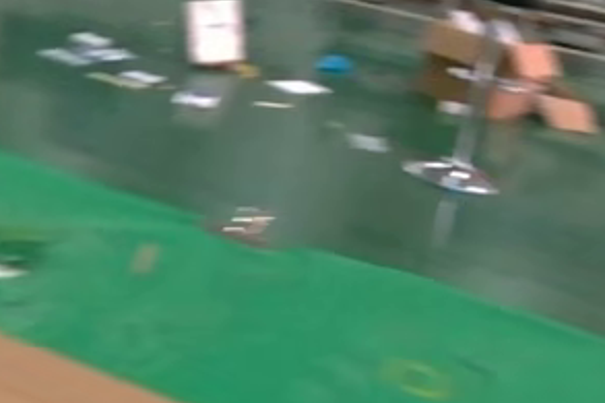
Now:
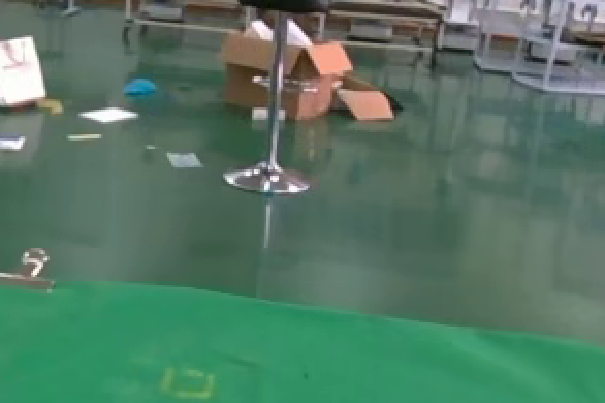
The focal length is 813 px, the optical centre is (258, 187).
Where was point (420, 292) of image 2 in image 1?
[602, 321]
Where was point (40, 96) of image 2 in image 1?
[237, 58]
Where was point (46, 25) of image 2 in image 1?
out of view
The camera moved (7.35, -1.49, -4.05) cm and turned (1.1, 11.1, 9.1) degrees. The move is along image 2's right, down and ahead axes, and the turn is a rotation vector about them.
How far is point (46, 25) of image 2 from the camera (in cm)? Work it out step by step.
Same point in image 1: out of view, so can't triangulate
Depth by eye ≈ 506.4 cm
